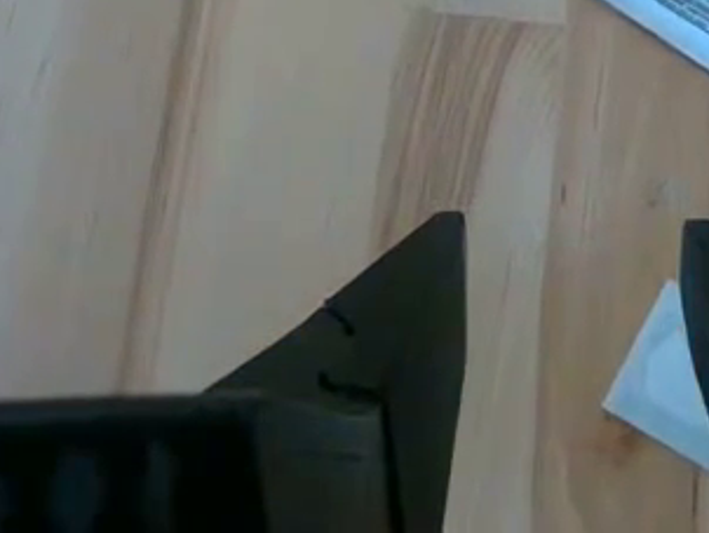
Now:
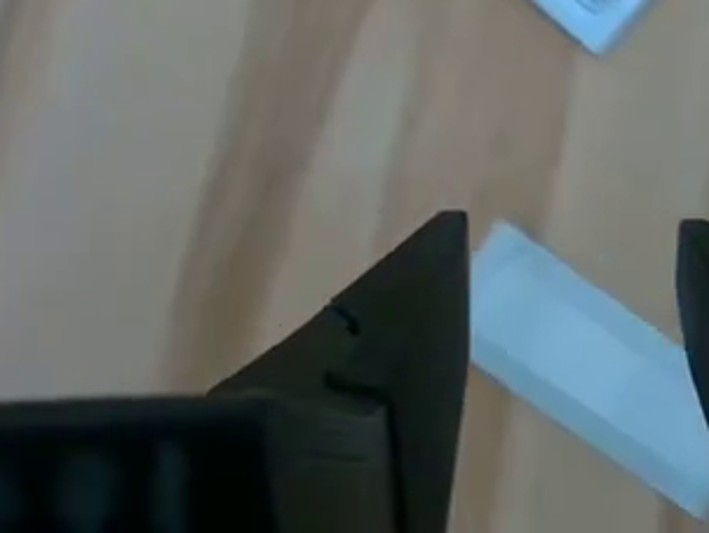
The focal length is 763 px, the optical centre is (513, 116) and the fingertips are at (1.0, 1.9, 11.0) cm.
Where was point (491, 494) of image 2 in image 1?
out of view
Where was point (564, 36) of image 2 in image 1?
out of view
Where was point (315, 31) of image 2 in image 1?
[455, 103]
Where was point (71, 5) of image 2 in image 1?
[224, 105]
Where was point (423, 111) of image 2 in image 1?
[573, 171]
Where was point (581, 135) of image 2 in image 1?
out of view
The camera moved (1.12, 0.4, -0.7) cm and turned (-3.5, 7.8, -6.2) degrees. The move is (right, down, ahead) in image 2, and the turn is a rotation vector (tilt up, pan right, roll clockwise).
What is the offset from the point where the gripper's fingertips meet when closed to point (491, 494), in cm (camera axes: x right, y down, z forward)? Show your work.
In image 1: out of view, so can't triangulate
Depth: about 19.1 cm
Right of the camera = (x - centre x) * depth / focal length = (491 - 513) * 19.1 / 763 = -0.6 cm
Down from the camera = (y - centre y) * depth / focal length = (494 - 116) * 19.1 / 763 = 9.5 cm
Offset = (right, down, depth) - fingertips = (-0.6, 9.5, 19.1) - (1.0, 1.9, 11.0) = (-1.6, 7.6, 8.1) cm
Between the fingers? no
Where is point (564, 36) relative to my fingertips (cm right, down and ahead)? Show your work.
In image 1: out of view, so can't triangulate
Depth: about 20.9 cm
Right of the camera = (x - centre x) * depth / focal length = (564 - 513) * 20.9 / 763 = 1.4 cm
Down from the camera = (y - centre y) * depth / focal length = (36 - 116) * 20.9 / 763 = -2.2 cm
Offset = (right, down, depth) - fingertips = (1.4, -2.2, 20.9) - (1.0, 1.9, 11.0) = (0.4, -4.1, 9.9) cm
Between the fingers? no
